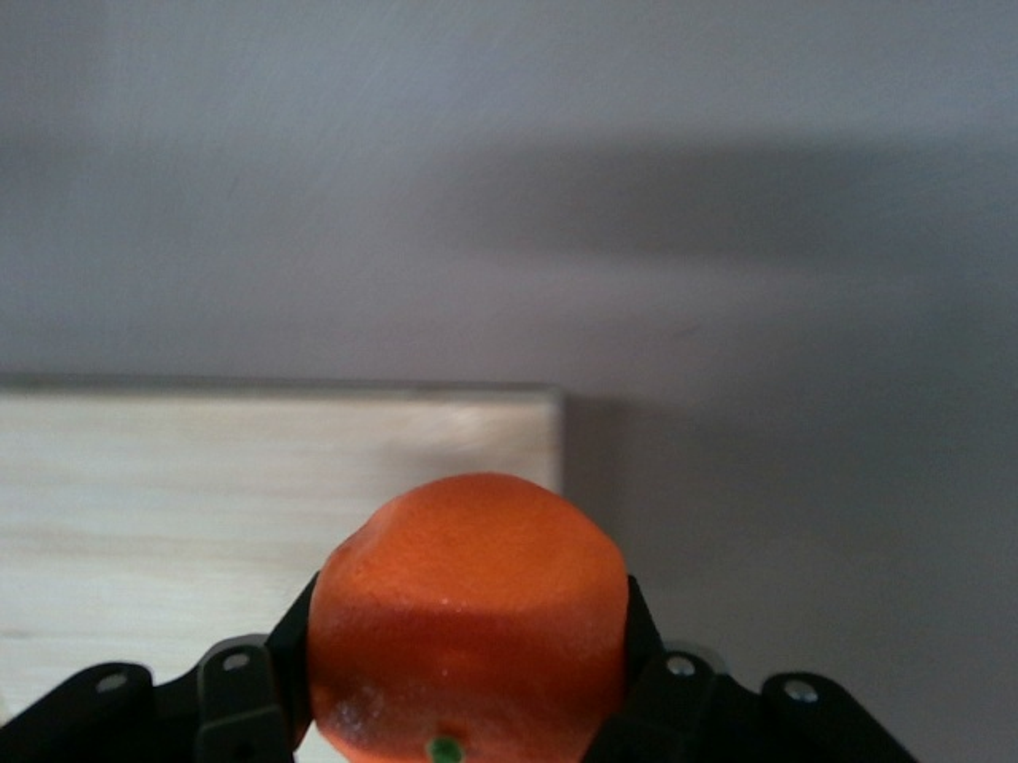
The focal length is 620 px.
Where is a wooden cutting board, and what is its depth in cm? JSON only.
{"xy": [170, 515], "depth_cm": 22.6}
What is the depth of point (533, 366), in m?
0.21
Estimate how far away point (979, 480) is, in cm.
21.2
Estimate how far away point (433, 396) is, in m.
0.21
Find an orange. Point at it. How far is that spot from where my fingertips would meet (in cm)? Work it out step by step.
Where the fingertips would meet: at (475, 621), depth ~ 16.4 cm
Orange: at (468, 615), depth ~ 11.6 cm
Ahead = object depth - fingertip depth = 11.6 - 16.4 = -4.8 cm
Right of the fingertips ~ 0.2 cm
Down from the fingertips ~ -1.9 cm
Straight-line distance = sqrt(ahead**2 + right**2 + down**2) = sqrt((-4.8)**2 + 0.2**2 + (-1.9)**2) = 5.2 cm
